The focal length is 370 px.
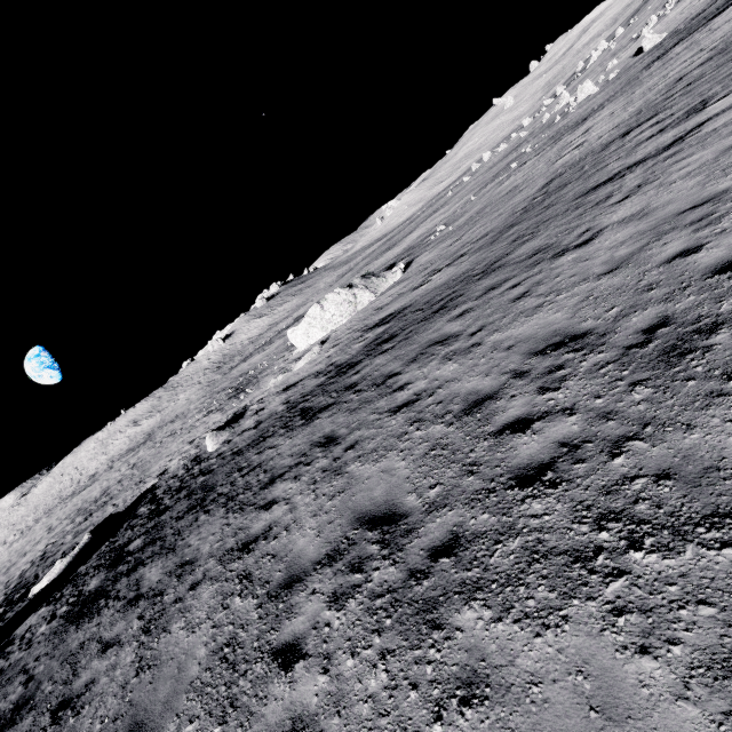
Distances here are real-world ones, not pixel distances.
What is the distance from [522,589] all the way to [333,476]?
15.5ft

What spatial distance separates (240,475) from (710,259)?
12.1 meters

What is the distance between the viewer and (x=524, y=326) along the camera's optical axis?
7516 mm

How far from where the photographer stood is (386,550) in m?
4.83

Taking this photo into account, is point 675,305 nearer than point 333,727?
No

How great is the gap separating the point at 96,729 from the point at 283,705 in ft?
13.1

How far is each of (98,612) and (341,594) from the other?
342 inches

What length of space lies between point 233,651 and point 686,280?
836 cm

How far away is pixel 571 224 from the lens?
10781 mm

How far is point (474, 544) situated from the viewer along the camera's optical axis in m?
4.00

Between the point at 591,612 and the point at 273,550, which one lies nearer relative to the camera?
the point at 591,612

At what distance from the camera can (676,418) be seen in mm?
3680

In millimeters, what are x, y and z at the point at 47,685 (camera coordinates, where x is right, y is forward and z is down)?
(-6701, 7699, 6725)

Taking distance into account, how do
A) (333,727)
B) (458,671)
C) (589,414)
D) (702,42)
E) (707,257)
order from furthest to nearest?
(702,42) > (707,257) > (589,414) > (333,727) > (458,671)

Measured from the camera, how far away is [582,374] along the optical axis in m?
5.17

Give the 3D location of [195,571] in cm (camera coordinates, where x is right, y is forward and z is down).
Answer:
(-369, 789, 443)

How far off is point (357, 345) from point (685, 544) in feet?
47.0

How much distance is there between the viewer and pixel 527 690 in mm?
2660

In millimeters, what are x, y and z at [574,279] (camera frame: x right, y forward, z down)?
(4427, 7762, -1831)

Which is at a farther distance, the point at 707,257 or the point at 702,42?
the point at 702,42

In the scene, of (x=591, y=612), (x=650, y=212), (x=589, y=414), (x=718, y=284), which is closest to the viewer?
(x=591, y=612)

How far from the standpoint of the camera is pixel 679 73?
16.6 m

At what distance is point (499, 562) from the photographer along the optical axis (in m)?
3.64
